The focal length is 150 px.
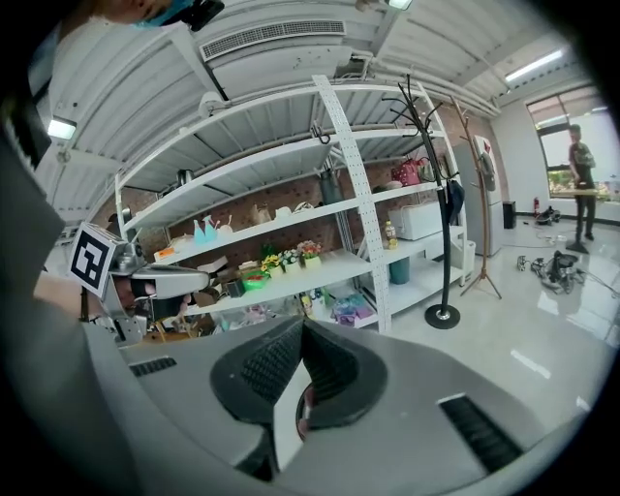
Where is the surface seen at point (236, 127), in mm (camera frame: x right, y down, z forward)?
(-538, -929, 873)

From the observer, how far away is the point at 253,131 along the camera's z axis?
995 mm

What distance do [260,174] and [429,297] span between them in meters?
1.84

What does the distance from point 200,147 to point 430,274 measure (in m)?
2.39

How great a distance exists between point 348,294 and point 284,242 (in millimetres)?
826

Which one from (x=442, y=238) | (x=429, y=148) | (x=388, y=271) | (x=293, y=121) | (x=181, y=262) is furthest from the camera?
(x=181, y=262)

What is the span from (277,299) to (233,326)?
531mm

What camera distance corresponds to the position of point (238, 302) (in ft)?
2.94

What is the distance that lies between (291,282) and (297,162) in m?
0.86

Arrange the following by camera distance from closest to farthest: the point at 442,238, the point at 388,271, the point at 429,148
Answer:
1. the point at 429,148
2. the point at 442,238
3. the point at 388,271

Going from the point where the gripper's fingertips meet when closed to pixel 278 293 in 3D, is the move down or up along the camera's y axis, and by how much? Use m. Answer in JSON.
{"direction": "down", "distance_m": 0.235}

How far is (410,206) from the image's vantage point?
0.98 m

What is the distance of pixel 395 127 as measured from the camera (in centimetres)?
125.1

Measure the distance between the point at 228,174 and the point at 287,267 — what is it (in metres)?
0.79

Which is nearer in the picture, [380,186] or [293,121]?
[380,186]

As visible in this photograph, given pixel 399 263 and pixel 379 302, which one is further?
pixel 399 263

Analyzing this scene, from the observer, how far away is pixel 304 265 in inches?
48.49

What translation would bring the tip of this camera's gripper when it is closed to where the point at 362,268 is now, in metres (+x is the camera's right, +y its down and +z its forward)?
(0.366, 0.082, 0.791)

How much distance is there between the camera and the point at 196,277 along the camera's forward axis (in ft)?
0.58

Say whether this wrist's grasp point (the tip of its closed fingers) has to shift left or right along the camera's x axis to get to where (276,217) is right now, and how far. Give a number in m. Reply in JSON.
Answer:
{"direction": "left", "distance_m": 0.191}

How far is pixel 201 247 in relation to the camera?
0.82 m

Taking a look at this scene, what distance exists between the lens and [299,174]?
130.5cm

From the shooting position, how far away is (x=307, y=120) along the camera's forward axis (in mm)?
1052

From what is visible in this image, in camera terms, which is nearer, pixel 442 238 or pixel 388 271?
pixel 442 238

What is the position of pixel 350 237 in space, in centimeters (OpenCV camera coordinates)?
(43.5, -10.0, 142.7)

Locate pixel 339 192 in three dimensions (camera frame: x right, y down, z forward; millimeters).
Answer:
(200, -339, 848)

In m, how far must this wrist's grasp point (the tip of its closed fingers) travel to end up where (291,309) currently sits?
1.30
